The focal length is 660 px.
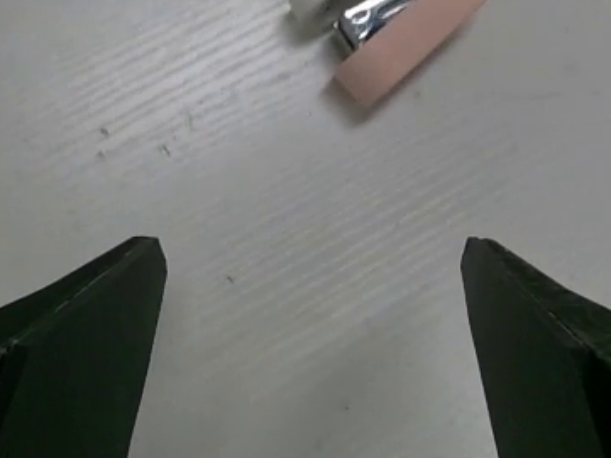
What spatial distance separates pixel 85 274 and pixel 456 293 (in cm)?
13.6

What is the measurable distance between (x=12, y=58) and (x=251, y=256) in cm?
9.3

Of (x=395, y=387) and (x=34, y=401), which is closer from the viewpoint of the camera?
(x=34, y=401)

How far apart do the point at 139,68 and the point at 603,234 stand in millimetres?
169

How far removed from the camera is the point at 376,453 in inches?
8.44

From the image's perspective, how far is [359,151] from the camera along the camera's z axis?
21.6 cm

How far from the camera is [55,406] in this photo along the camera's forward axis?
0.098 meters

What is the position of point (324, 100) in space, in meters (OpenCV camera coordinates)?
(0.006, -0.042, 0.215)

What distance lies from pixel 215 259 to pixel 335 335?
4.5 cm

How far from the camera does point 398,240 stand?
0.715 feet

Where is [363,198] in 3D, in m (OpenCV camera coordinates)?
(0.019, -0.010, 0.216)

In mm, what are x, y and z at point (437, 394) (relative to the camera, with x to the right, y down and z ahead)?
(43, 54, 219)

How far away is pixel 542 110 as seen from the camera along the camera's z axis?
0.230 metres

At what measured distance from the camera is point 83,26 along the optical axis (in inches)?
7.93

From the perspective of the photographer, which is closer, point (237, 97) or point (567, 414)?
point (567, 414)

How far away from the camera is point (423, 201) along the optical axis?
0.220 m

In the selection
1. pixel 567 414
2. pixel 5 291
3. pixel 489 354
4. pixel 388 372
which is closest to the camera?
pixel 567 414

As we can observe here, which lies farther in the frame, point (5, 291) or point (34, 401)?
point (5, 291)

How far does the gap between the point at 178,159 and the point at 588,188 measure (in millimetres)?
143

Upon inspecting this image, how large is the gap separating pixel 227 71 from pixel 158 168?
0.038 meters

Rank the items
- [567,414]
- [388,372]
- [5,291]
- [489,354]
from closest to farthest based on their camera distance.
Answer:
1. [567,414]
2. [489,354]
3. [5,291]
4. [388,372]

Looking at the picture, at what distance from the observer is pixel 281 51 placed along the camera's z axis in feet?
0.697

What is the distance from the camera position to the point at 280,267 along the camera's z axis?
21.0 centimetres
